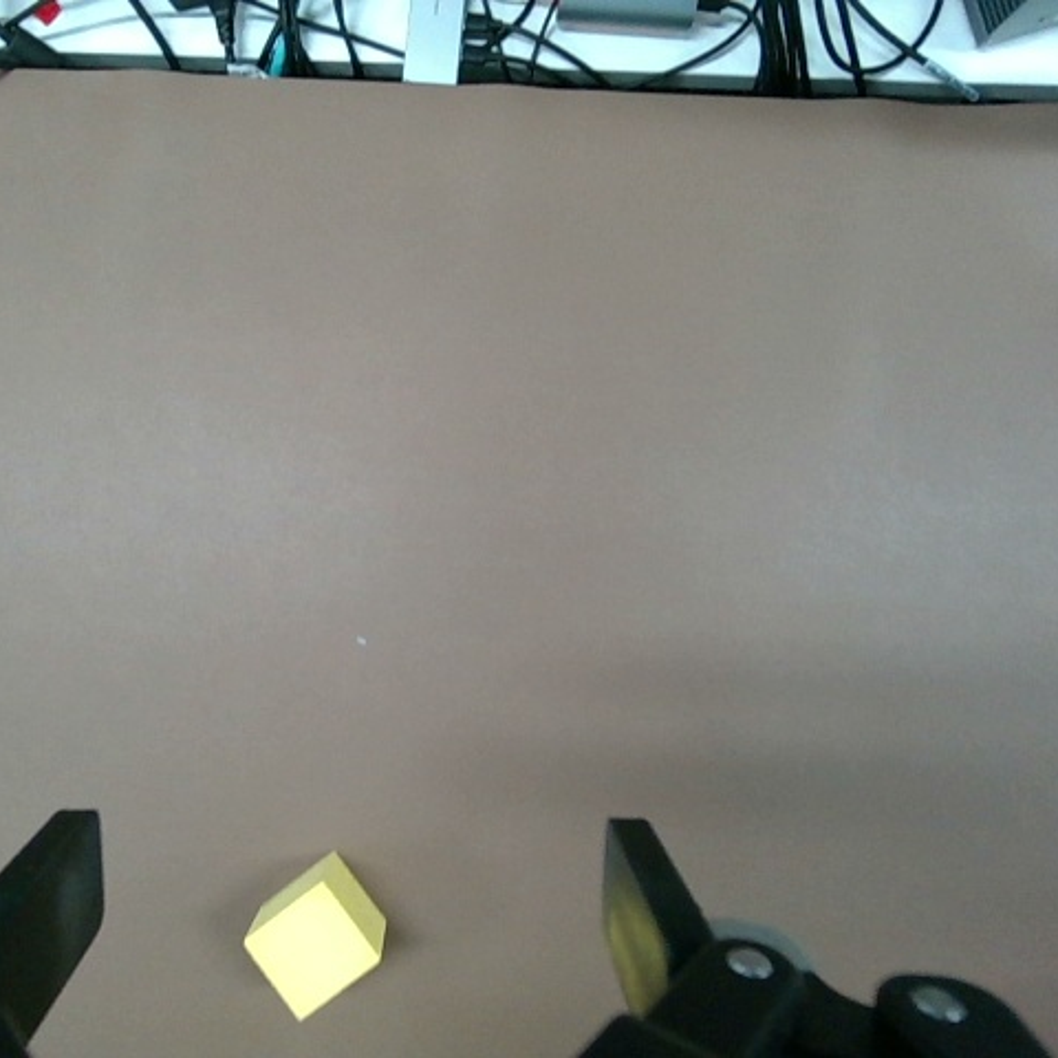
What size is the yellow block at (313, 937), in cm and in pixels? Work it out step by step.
True size ≈ 8.0 cm
Edge pixels: (264, 975), (368, 897)
Size in pixels = √((368 − 264)² + (975 − 897)²) = 130 px
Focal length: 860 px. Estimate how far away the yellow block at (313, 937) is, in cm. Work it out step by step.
Distance = focal length × true size ÷ size in pixels = 860 × 8.0 ÷ 130 = 52.9 cm
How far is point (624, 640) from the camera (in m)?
0.583
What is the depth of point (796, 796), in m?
0.575
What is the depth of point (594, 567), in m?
0.586
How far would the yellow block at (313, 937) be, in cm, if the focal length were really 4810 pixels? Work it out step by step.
Distance = focal length × true size ÷ size in pixels = 4810 × 8.0 ÷ 130 = 296.0 cm
